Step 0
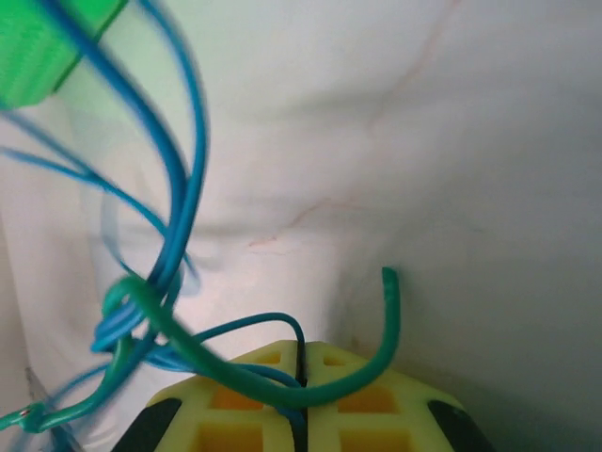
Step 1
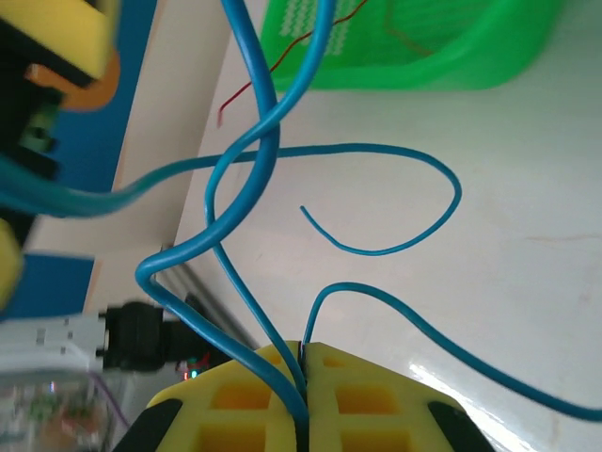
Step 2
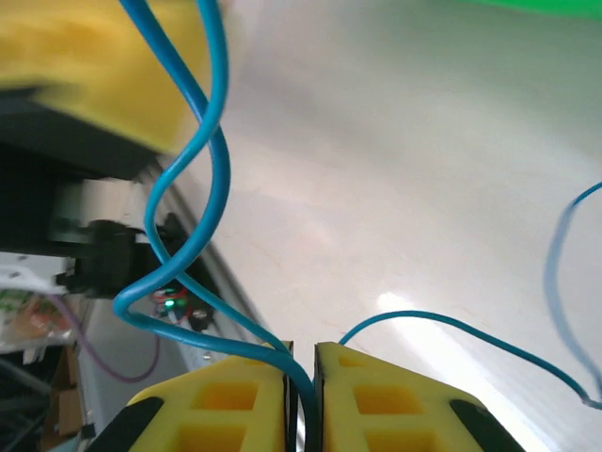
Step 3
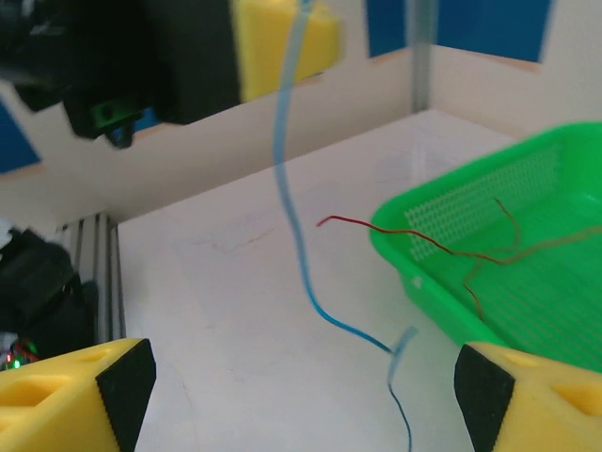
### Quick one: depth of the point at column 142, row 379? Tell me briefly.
The point at column 142, row 379 sits about 3.5 in away.

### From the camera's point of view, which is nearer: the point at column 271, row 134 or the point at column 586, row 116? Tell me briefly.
Closer: the point at column 586, row 116

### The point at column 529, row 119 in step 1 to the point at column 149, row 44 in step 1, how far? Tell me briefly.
approx 26.1 in

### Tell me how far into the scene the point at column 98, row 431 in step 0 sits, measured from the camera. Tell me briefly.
It's roughly 12.1 in from the lens.

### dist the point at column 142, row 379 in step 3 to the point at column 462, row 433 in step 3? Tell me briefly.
Roughly 11.8 in.

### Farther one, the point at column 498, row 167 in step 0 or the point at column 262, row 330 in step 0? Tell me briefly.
The point at column 262, row 330 in step 0 is further.

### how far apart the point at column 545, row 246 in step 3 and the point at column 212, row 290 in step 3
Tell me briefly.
Straight line: 16.3 in.

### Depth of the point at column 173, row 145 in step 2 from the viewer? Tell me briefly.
Roughly 4.0 in.

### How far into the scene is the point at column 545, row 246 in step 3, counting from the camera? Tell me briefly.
Maybe 17.2 in.

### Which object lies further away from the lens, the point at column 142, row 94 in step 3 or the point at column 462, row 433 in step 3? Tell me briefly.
That would be the point at column 462, row 433 in step 3.

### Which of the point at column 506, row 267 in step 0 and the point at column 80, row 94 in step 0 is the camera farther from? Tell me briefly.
Farther: the point at column 80, row 94 in step 0

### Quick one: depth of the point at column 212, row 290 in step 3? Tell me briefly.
19.1 in, roughly.

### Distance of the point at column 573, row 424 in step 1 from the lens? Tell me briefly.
Roughly 7.9 in from the viewpoint.

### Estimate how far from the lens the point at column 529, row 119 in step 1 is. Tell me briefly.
Depth: 9.6 in.

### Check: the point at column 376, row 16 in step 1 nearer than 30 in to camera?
Yes

